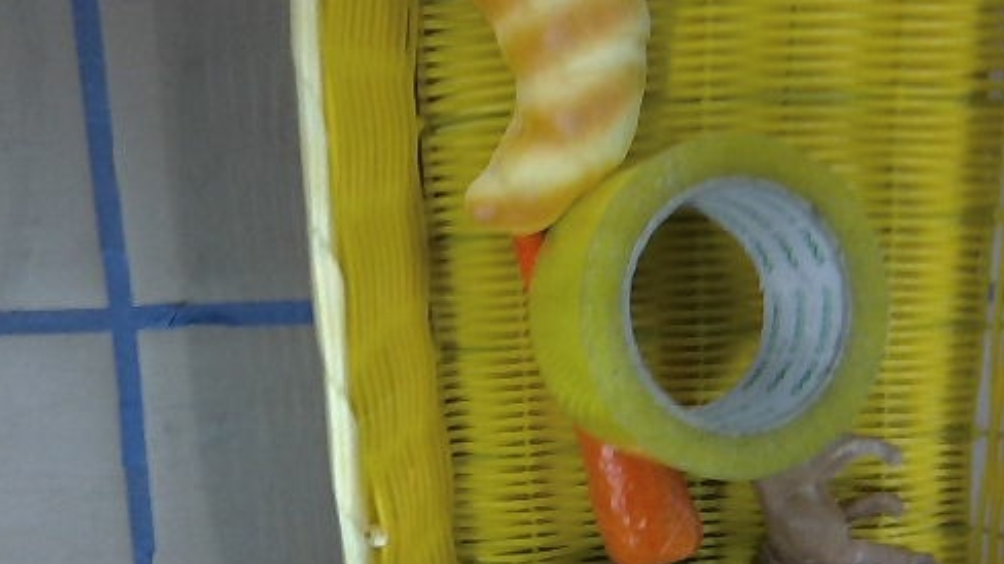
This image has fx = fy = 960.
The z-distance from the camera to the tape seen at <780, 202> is 31.2 cm.
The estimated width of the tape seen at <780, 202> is 11.5 cm.
